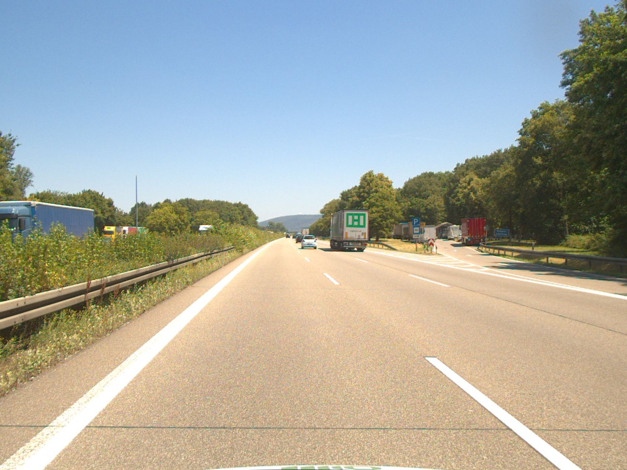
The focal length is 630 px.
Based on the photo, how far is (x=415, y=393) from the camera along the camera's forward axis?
20.4 feet

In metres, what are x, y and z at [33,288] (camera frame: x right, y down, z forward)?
(-3.77, 0.69, 8.45)

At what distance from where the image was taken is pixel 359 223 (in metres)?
61.4

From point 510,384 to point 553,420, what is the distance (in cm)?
133

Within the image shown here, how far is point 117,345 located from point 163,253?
875 cm

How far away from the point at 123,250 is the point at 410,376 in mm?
10888

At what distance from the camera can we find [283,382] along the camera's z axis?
660cm

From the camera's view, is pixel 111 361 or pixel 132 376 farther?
pixel 111 361

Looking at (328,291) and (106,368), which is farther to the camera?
(328,291)

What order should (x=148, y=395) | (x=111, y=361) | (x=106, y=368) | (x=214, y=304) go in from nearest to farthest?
(x=148, y=395), (x=106, y=368), (x=111, y=361), (x=214, y=304)

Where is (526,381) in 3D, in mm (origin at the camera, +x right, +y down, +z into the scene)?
(2304, 1510, 6915)

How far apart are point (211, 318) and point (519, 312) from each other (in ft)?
20.8

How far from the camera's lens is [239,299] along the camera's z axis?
48.6 feet

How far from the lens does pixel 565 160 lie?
6189 centimetres

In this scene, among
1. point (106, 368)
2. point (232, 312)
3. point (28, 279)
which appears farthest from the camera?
point (232, 312)

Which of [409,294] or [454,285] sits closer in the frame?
[409,294]

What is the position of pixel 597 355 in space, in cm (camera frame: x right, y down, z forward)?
(374, 152, 843)

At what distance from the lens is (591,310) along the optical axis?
44.8ft

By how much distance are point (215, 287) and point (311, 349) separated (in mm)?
9851

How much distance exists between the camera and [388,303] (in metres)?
14.5

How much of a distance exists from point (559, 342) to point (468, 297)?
673 centimetres

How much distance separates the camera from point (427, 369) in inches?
292

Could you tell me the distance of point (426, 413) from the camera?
5.56 meters
